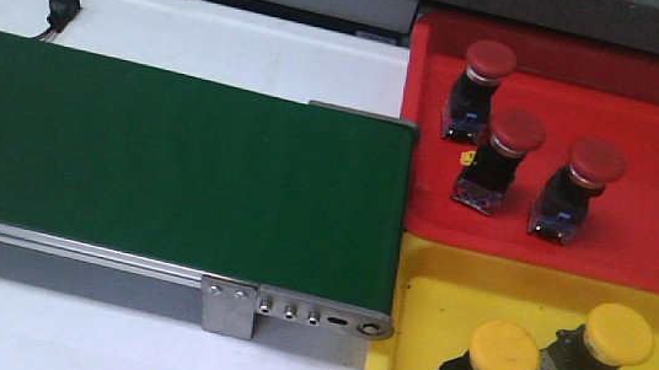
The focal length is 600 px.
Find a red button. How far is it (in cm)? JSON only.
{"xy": [489, 58], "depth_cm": 45.1}
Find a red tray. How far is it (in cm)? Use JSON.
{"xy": [590, 89], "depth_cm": 55.9}
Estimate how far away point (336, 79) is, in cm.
53.8
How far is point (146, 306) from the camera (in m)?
0.407
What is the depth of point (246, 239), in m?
0.358
